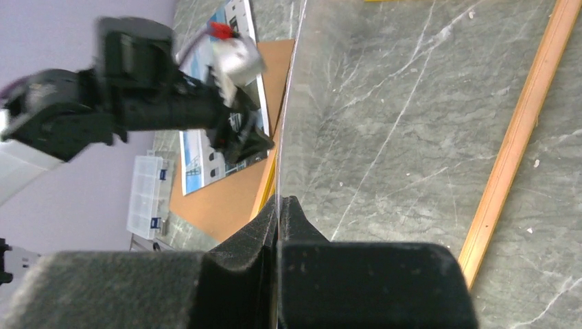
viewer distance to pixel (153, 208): 71.4 centimetres
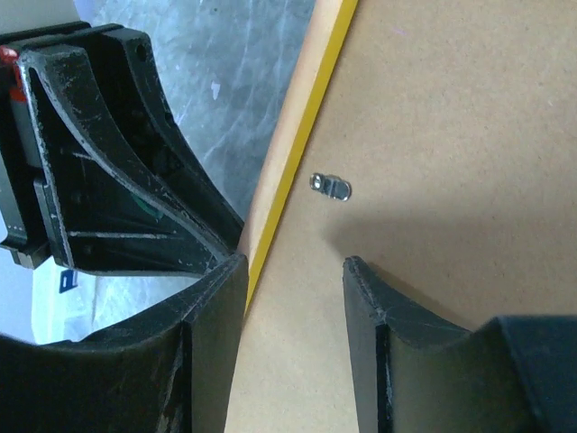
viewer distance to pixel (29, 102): 15.1 centimetres
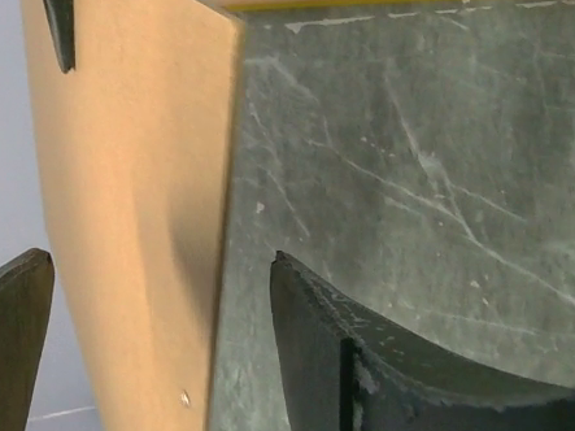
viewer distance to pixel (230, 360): 60.4 centimetres
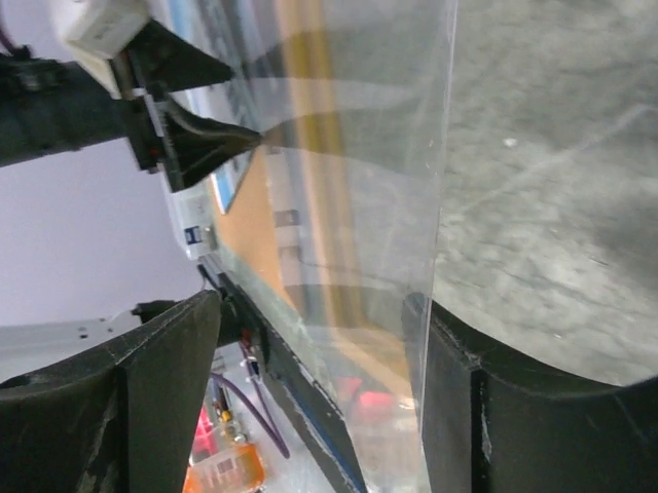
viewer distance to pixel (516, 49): 15.0 centimetres
